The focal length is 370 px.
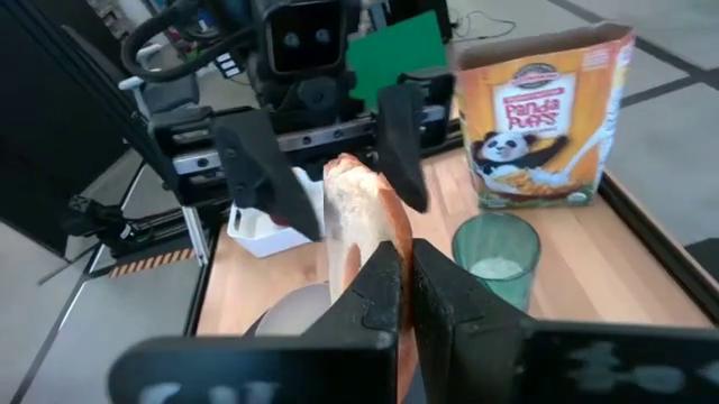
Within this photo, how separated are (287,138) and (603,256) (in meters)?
0.489

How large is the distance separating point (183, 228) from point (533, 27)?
2.918 metres

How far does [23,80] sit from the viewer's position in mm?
2596

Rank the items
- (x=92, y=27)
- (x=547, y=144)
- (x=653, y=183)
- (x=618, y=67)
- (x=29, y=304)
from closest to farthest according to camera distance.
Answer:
(x=618, y=67), (x=547, y=144), (x=653, y=183), (x=29, y=304), (x=92, y=27)

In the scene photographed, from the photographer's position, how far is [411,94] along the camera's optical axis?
207 millimetres

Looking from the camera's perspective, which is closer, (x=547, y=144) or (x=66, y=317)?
(x=547, y=144)

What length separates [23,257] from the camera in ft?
9.164

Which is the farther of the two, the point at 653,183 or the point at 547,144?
the point at 653,183

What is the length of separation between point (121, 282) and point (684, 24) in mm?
3802

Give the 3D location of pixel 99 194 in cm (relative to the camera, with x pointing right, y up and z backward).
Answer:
(-232.9, 4.5, -325.0)

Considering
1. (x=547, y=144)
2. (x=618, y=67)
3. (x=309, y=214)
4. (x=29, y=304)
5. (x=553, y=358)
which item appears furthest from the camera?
(x=29, y=304)

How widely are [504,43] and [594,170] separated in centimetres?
23.2

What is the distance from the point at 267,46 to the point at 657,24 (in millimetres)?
3021

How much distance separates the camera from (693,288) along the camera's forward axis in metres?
0.429

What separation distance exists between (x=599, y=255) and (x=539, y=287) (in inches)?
3.77

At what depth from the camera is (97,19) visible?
3.384 meters

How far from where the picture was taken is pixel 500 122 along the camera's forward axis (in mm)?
491

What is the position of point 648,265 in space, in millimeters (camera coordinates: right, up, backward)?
(380, -86, -472)

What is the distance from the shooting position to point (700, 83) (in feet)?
5.967

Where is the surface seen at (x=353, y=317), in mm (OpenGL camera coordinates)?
(-1, -20, -63)

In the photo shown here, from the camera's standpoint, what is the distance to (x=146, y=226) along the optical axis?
913mm

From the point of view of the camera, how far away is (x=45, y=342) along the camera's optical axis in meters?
2.108

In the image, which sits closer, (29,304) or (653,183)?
(653,183)
